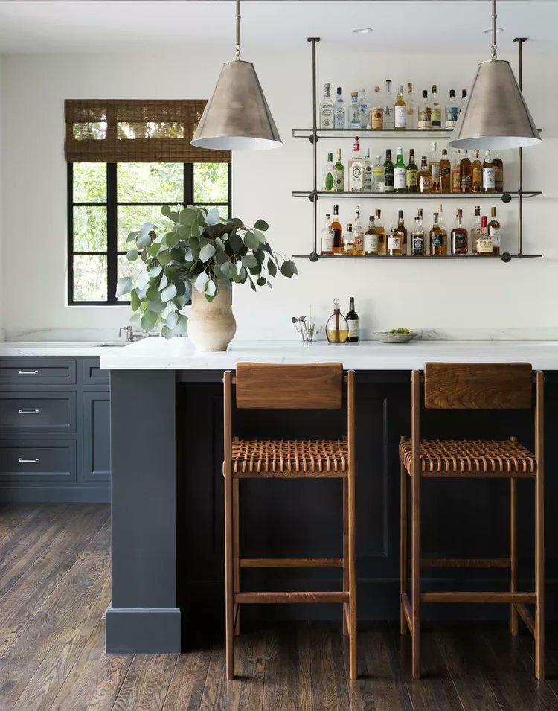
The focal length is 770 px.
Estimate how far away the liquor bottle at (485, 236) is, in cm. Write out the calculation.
Endpoints: (484, 215), (484, 255)
True size ≈ 23.6 cm
Apparent size = 255 - 215 = 40 px
Distance from the camera = focal length * true size / apparent size = 770 * 23.6 / 40 = 454.3 cm
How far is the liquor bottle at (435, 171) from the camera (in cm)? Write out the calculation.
Endpoints: (433, 143), (435, 193)
True size ≈ 29.9 cm
Apparent size = sqrt((435 - 433)^2 + (193 - 143)^2) = 50 px
Distance from the camera = focal length * true size / apparent size = 770 * 29.9 / 50 = 460.5 cm
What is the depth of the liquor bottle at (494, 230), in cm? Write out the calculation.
Endpoints: (494, 206), (494, 254)
True size ≈ 28.5 cm
Apparent size = 254 - 206 = 48 px
Distance from the camera = focal length * true size / apparent size = 770 * 28.5 / 48 = 457.2 cm
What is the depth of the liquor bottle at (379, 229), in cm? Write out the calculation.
Endpoints: (377, 209), (383, 255)
True size ≈ 27.8 cm
Apparent size = sqrt((383 - 377)^2 + (255 - 209)^2) = 46 px
Distance from the camera = focal length * true size / apparent size = 770 * 27.8 / 46 = 465.3 cm
